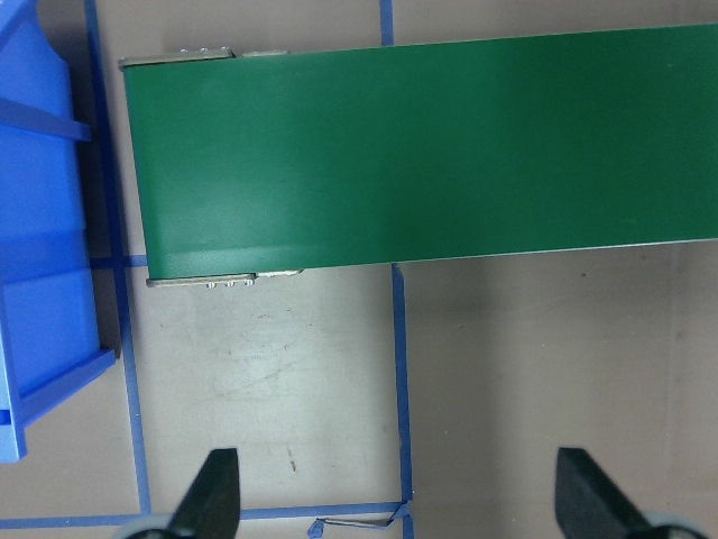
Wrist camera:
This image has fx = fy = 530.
Q1. Which is farther away in this picture, point <114, 225> or point <565, 83>? Tell me briefly.
A1. Probably point <114, 225>.

Q2. What's the depth of point <668, 19> in this frame? Answer in a sentence.
A2. Point <668, 19> sits about 424 mm away.

Q3. What's the as-the-crow-flies distance from point <668, 19> to point <260, 230>? Tell me briefly.
A3. Looks like 369 mm.

Q4. How far away does point <228, 255> sit from the point where this was shot? Answer in a sentence.
A4. The depth is 384 mm.

Q5. From where this photo was taken, how far away is point <661, 27>? Answer in a sentence.
A5. Point <661, 27> sits about 371 mm away.

Q6. distance from point <661, 27> to point <228, 255>? Tell me briefly.
A6. Best guess: 351 mm.

